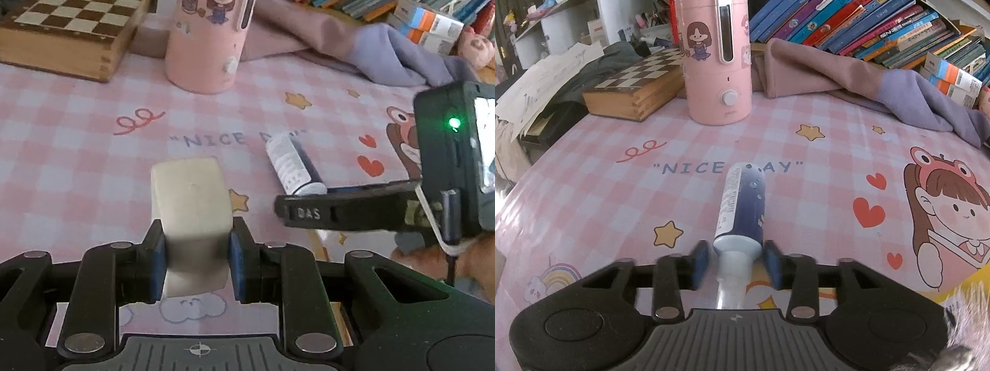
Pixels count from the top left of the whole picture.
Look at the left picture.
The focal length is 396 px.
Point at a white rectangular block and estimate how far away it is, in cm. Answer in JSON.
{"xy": [192, 211], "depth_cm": 13.2}
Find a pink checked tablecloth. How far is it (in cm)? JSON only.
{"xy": [14, 160], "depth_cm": 31.6}
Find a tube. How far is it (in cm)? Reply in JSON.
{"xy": [289, 165], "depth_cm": 33.7}
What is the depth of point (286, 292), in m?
0.076
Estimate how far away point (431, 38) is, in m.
0.648
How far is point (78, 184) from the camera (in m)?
0.311
